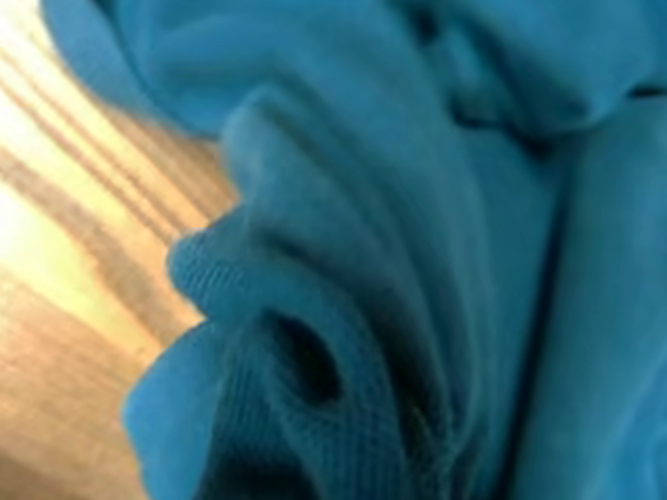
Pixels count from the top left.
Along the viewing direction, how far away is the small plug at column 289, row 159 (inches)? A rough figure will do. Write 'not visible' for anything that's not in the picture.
not visible

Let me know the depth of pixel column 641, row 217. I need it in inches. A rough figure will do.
Roughly 10 in.

